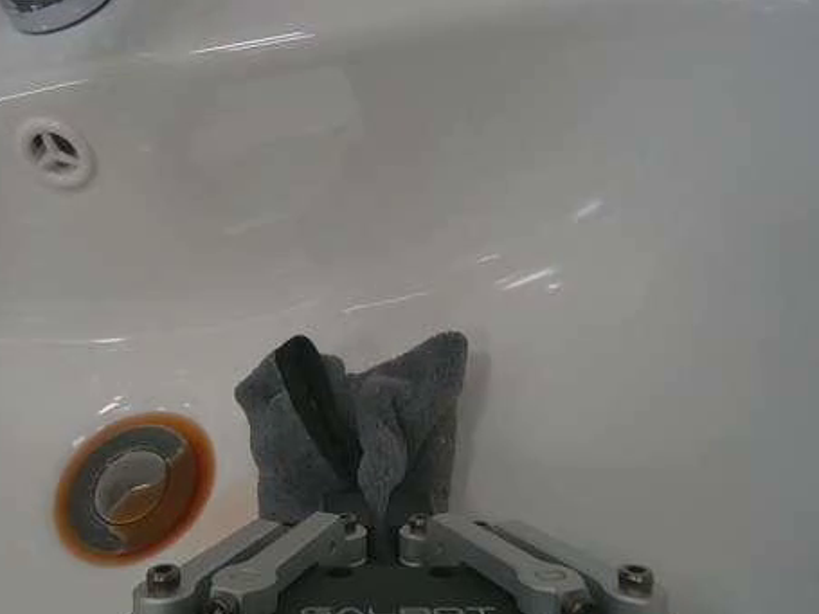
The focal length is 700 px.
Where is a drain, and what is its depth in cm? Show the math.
Position in the image: (137, 483)
Opposite edges: (58, 524), (210, 449)
Apparent span = sqrt((210 - 58)^2 + (524 - 449)^2) = 169 px
True span ≈ 7.1 cm
Distance = focal length * true span / apparent span = 700 * 7.1 / 169 = 29.4 cm
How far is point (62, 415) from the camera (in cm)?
30.7
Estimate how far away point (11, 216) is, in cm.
27.5
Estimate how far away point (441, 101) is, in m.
0.22
